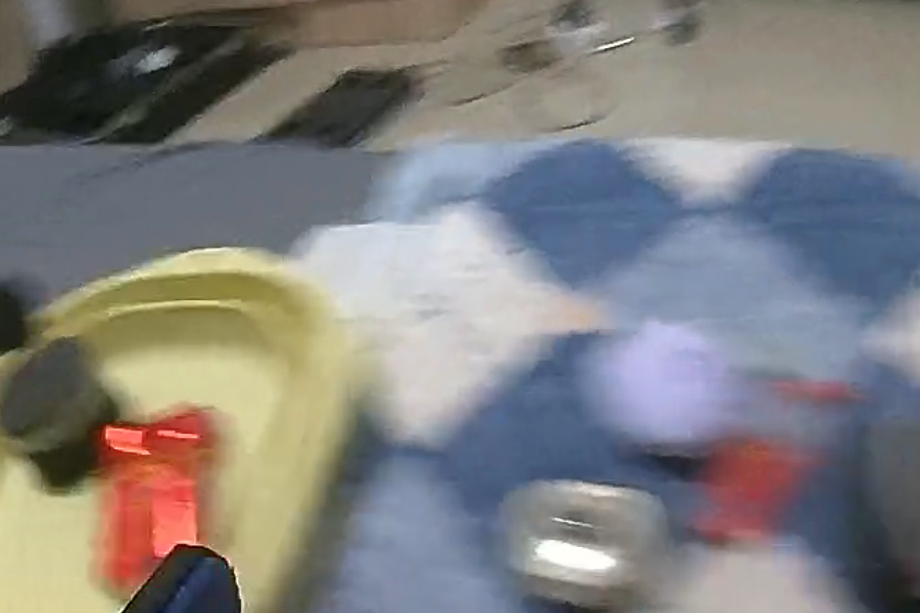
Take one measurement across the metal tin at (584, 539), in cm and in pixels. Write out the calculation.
Real size ≈ 4.9 cm
Edge pixels: (577, 611), (591, 482)
Size in the image = √((591 - 577)² + (611 - 482)²) = 130 px
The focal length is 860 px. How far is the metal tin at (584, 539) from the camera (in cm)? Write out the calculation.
Distance from the camera = focal length · real size / size in the image = 860 · 4.9 / 130 = 32.4 cm
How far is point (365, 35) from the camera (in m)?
2.022
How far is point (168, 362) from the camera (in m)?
0.452
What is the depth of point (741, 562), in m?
0.314
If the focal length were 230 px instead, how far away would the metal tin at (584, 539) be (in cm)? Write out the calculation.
Distance from the camera = focal length · real size / size in the image = 230 · 4.9 / 130 = 8.7 cm
